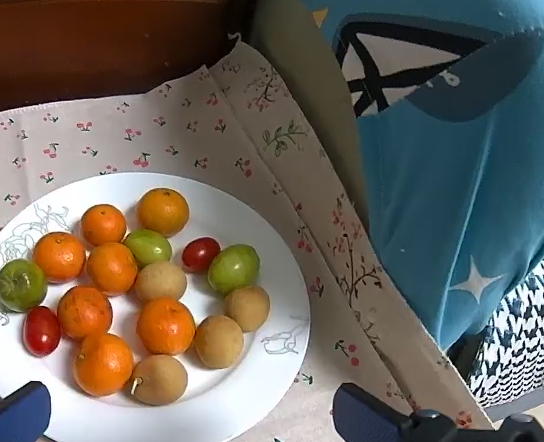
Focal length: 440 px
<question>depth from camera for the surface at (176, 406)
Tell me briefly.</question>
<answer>Roughly 0.208 m.</answer>
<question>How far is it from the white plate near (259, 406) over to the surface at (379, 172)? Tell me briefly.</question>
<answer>The distance is about 0.137 m.</answer>
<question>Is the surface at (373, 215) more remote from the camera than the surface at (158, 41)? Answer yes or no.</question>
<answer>no</answer>
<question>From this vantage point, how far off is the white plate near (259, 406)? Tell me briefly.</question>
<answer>I'd say 0.216 m.</answer>
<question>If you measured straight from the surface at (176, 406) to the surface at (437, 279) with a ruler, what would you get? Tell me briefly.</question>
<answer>About 0.146 m apart.</answer>
